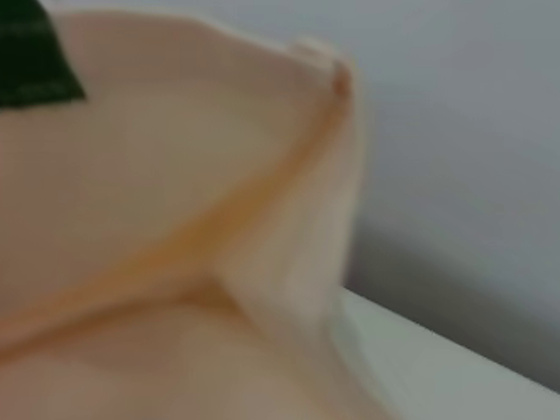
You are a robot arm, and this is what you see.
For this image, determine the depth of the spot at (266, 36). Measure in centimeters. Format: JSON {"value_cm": 48}
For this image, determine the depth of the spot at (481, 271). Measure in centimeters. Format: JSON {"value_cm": 45}
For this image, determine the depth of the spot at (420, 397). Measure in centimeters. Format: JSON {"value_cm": 41}
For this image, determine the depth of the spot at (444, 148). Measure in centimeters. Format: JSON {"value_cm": 44}
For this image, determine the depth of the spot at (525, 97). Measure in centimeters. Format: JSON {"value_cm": 40}
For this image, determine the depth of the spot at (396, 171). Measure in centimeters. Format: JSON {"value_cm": 46}
